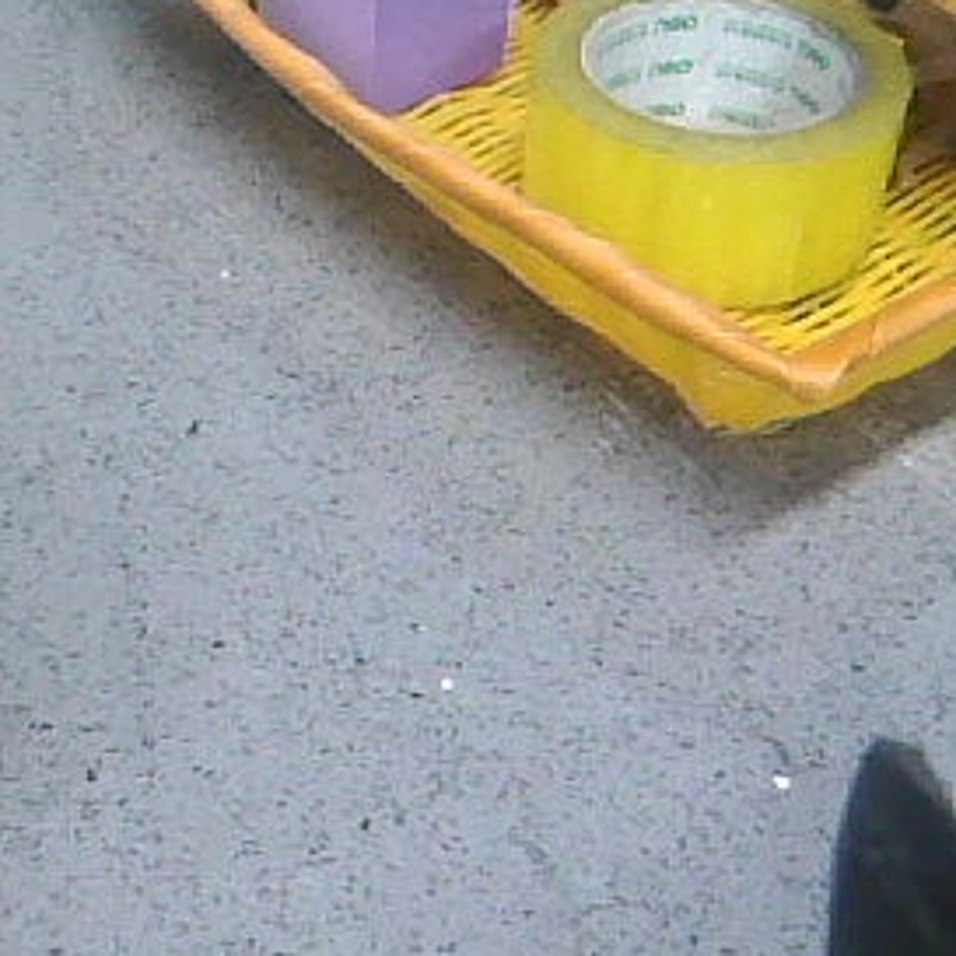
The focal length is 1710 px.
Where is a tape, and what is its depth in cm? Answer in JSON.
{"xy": [765, 152], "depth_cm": 46.9}
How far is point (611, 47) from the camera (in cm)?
52.4
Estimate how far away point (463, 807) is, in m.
0.381
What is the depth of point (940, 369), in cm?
50.1
